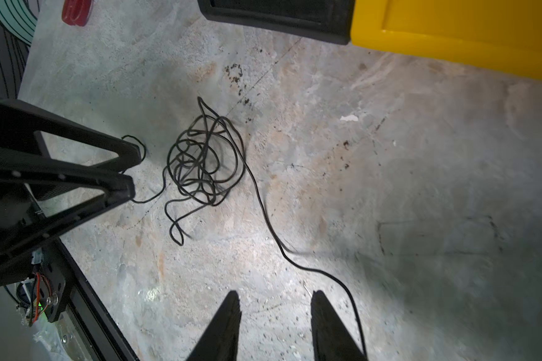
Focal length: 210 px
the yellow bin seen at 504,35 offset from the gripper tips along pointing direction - 3.6 centimetres
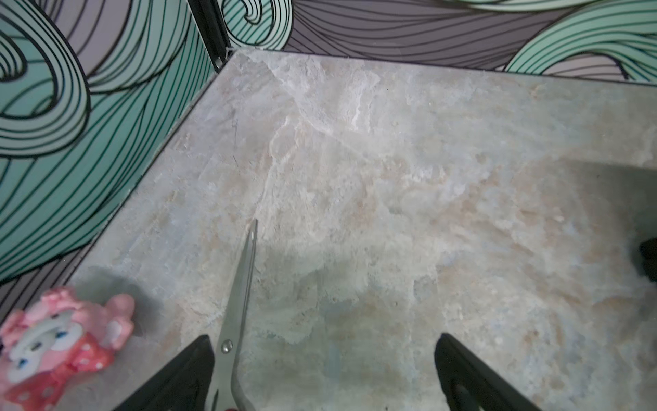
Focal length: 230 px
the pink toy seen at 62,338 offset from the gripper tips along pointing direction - 2.4 centimetres
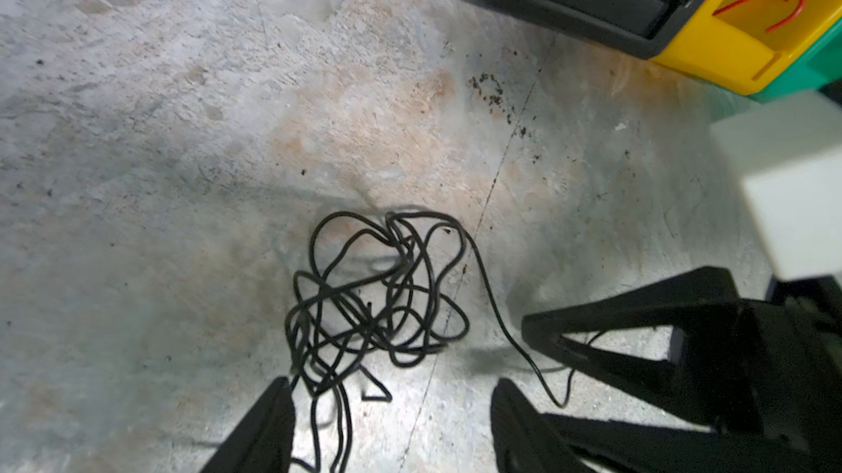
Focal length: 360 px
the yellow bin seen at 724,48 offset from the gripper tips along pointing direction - 16.5 centimetres
